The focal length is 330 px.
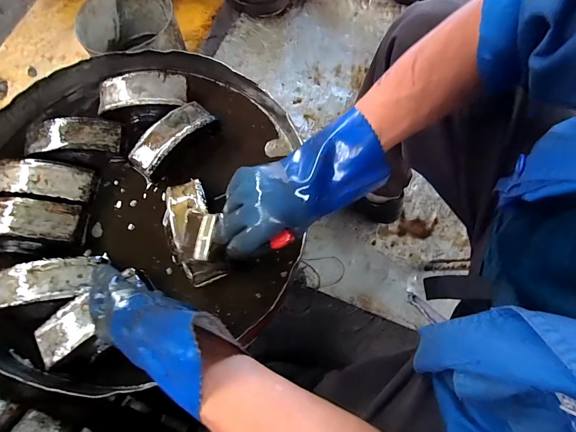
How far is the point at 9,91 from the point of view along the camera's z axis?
1.04m

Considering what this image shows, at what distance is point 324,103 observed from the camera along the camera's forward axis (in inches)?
40.92

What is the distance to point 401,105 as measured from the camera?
353mm

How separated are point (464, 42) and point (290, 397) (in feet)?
1.21

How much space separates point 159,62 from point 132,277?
39.6 centimetres

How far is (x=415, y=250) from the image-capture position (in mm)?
884

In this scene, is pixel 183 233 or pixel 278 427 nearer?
pixel 278 427

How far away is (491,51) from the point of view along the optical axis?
309mm

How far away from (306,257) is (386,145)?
0.52 metres

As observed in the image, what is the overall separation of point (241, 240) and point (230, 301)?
17.2 cm

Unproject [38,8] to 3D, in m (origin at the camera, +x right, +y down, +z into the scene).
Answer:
(-0.871, -0.724, 1.122)

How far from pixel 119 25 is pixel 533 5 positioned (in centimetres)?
115.9

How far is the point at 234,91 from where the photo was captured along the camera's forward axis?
62.7cm

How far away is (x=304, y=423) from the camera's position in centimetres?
27.3

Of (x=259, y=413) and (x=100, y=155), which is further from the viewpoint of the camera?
(x=100, y=155)

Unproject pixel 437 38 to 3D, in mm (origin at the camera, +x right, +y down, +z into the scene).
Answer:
(149, -178, 338)

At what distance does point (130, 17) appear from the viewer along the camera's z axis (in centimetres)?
103.1

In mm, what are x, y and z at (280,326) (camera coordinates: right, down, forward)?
(-18, 259, 774)

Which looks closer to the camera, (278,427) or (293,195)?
(278,427)

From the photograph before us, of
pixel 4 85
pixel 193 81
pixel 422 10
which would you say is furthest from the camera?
pixel 4 85

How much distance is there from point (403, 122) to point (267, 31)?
923 mm

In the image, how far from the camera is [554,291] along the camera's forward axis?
253mm

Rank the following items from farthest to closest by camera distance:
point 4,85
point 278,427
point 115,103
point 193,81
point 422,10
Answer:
point 4,85 → point 193,81 → point 115,103 → point 422,10 → point 278,427
